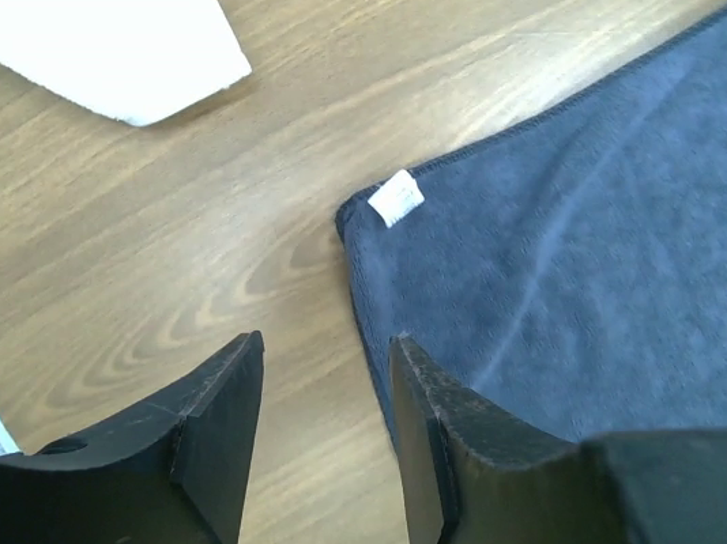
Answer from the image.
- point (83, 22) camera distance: 0.222 metres
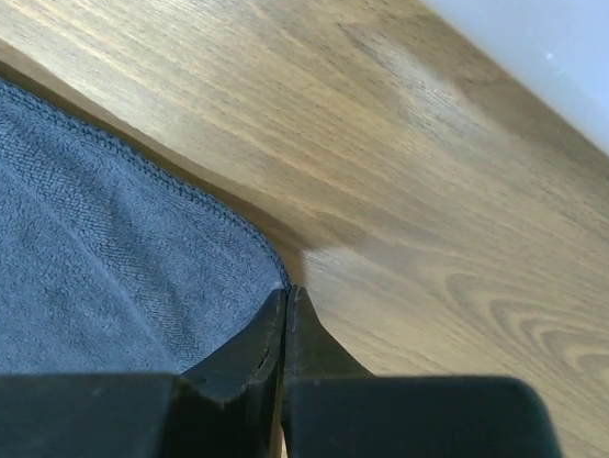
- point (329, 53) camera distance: 0.139 metres
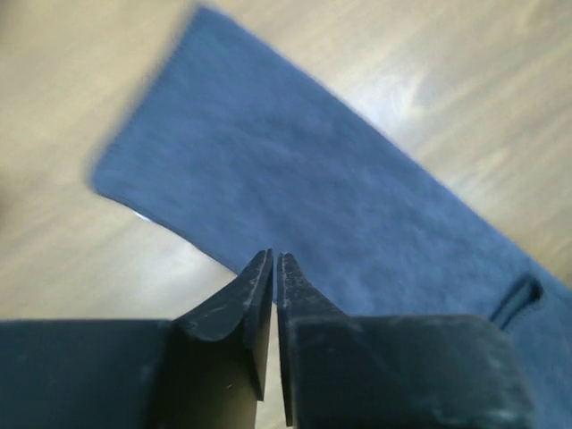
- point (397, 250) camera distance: 0.261 metres
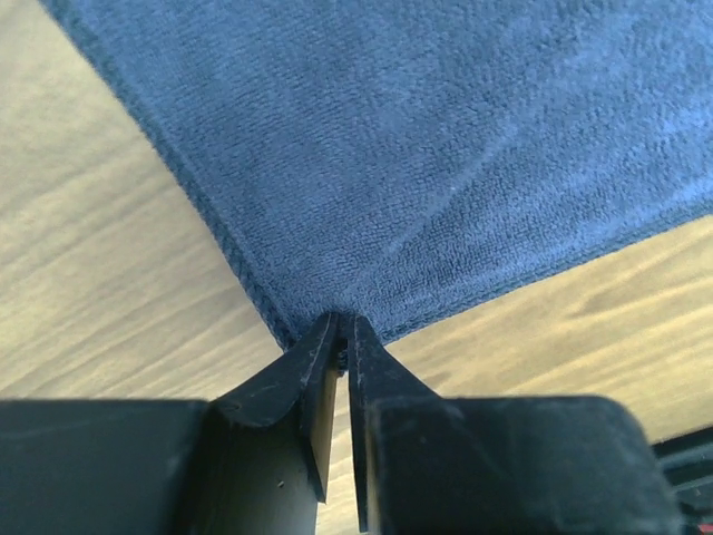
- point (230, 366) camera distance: 0.162 metres
